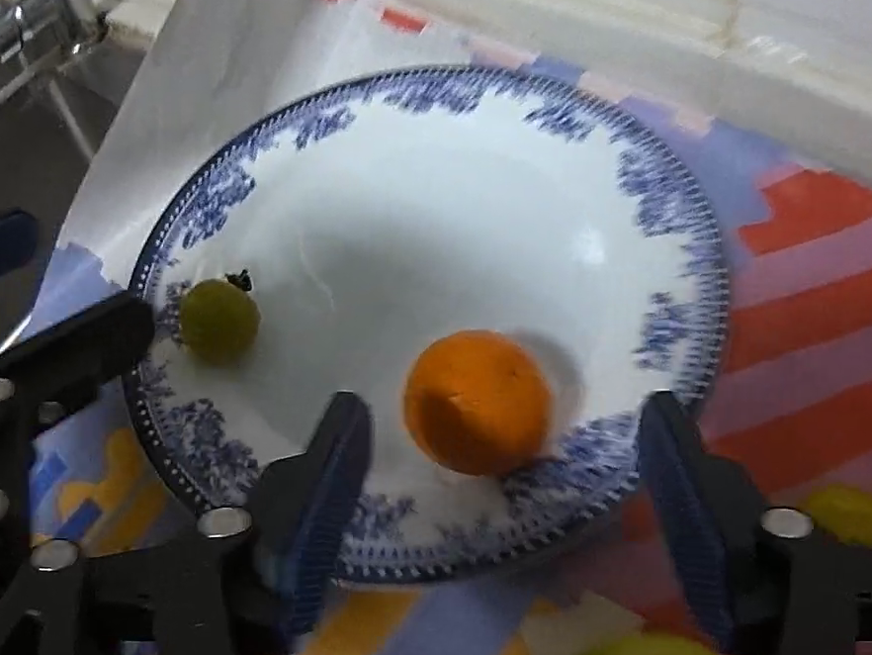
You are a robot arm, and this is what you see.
If you average the pixel positions of the orange fruit @ (481, 402) and the small green fruit @ (219, 318), is the result to the right or left of the small green fruit @ (219, 318)?
right
Which way, left or right in the camera view, would the orange fruit @ (481, 402) need to slide to close the horizontal gap with the small green fruit @ (219, 318)?
left
